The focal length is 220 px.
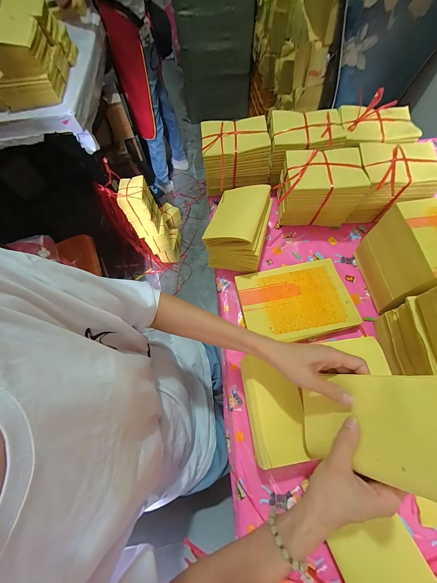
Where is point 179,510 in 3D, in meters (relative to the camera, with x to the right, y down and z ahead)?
(-0.114, 0.647, 0.638)

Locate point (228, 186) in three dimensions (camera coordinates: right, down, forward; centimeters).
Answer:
(2.7, -28.6, 59.0)

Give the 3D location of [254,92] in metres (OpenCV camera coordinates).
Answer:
(0.271, -1.516, 1.647)

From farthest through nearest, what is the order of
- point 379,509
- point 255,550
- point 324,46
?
point 324,46
point 255,550
point 379,509

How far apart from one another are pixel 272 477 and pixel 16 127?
1212mm

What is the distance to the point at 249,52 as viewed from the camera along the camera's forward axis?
1421 millimetres

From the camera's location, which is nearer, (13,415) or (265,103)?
(13,415)

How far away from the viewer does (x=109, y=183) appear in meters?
0.958

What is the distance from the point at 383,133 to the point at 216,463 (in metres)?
0.865

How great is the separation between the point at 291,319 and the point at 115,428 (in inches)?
14.00

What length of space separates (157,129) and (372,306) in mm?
1391

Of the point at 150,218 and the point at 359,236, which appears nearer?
the point at 359,236

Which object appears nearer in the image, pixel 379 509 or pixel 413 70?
pixel 379 509

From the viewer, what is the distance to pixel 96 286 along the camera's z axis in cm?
27.5

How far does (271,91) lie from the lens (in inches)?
53.19

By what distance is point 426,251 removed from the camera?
0.355 m

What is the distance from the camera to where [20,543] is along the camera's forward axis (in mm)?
139

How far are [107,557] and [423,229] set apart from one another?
638 mm

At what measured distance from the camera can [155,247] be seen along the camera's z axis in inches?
49.68

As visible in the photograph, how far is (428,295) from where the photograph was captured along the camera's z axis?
0.323 m

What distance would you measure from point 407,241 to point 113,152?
4.537ft

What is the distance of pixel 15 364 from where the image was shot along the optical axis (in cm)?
16.9

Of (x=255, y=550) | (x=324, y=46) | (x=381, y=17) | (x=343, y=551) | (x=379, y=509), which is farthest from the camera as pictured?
(x=324, y=46)
